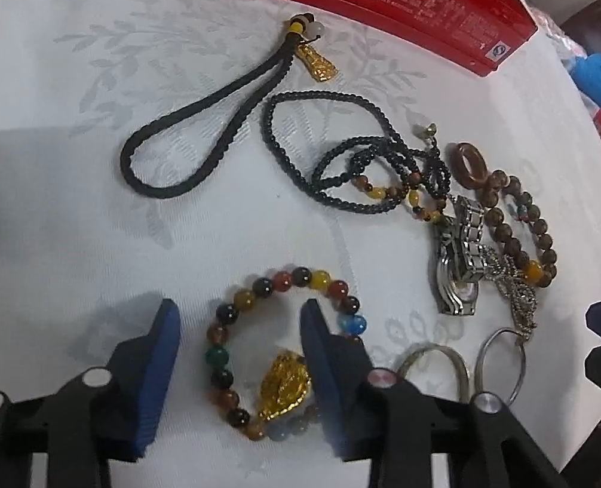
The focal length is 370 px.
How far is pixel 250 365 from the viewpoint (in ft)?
0.41

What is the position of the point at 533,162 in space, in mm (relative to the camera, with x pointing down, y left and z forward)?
(-62, -194, 252)

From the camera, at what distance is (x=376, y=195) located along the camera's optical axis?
0.544 ft

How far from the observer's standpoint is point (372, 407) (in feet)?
0.26

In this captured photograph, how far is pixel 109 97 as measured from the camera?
128mm

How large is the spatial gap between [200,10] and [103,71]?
0.07m

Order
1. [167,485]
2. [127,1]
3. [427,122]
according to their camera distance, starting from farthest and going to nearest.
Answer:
[427,122] → [127,1] → [167,485]

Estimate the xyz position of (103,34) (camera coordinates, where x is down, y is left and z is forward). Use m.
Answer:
(-0.099, 0.089, 0.133)

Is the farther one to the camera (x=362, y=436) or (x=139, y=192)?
(x=139, y=192)

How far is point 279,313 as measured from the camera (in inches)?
5.28

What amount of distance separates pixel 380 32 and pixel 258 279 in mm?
188

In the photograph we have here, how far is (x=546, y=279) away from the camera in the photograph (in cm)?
20.4

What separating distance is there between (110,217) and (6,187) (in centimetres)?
4.5

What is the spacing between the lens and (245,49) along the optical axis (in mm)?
162

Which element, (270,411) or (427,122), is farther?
(427,122)

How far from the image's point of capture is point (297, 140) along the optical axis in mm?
158

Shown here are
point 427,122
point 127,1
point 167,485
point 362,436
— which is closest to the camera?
point 362,436

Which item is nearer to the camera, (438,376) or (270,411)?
(270,411)

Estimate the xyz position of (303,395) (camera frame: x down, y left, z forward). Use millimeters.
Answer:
(55, -2, 126)

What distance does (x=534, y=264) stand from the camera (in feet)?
0.66

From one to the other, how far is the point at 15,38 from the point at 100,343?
0.15 metres

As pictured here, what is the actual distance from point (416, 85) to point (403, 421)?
0.20 m

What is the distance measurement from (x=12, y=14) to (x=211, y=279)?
0.559 feet
